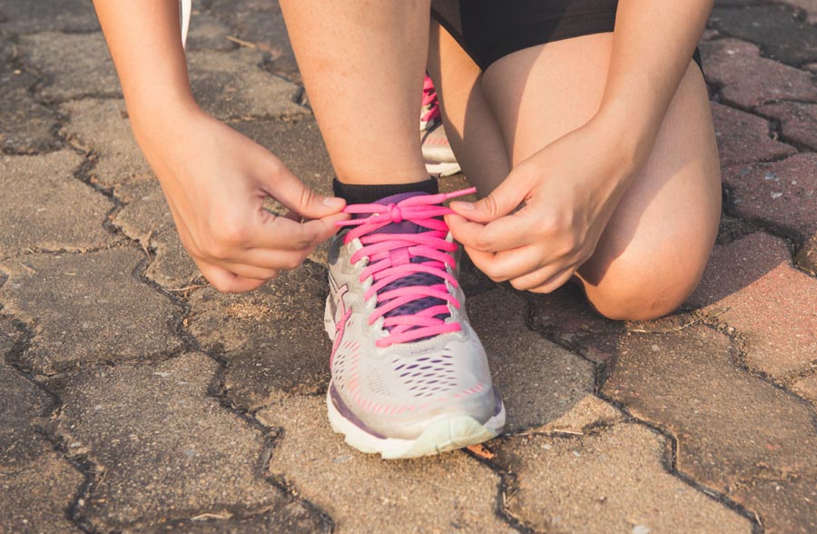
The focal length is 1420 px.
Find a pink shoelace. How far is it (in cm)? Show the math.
Pixel: (401, 264)
Edge pixels: (399, 202), (416, 339)
Size in pixels = √((416 - 399)² + (339 - 202)²) = 138 px
Real size ≈ 8.8 cm
Depth = focal length · real size / size in pixels = 1420 · 8.8 / 138 = 90.6 cm
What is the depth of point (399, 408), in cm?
84.6
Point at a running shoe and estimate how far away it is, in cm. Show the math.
Pixel: (404, 334)
Edge pixels: (384, 198), (424, 454)
Size in pixels = √((424 - 384)² + (454 - 198)²) = 259 px
Real size ≈ 16.2 cm
Depth = focal length · real size / size in pixels = 1420 · 16.2 / 259 = 88.8 cm
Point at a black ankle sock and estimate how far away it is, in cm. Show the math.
Pixel: (380, 190)
Edge pixels: (334, 193), (438, 186)
Size in pixels = √((438 - 334)² + (193 - 186)²) = 104 px
Real size ≈ 6.8 cm
Depth = focal length · real size / size in pixels = 1420 · 6.8 / 104 = 92.8 cm
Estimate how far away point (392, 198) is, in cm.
90.9
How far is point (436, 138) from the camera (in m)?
1.231
